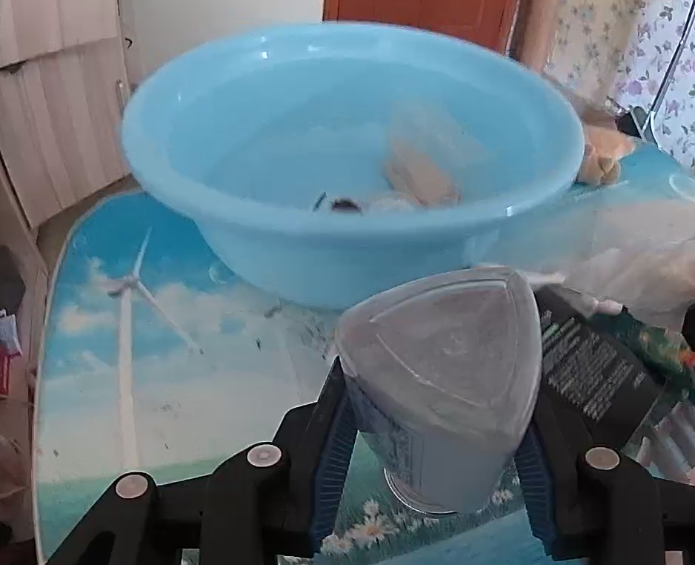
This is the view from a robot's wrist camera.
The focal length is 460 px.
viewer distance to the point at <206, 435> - 19.2 cm.
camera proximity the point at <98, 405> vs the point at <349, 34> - The point at <98, 405>.
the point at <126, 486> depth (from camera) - 7.3 cm.
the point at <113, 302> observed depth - 24.3 cm.
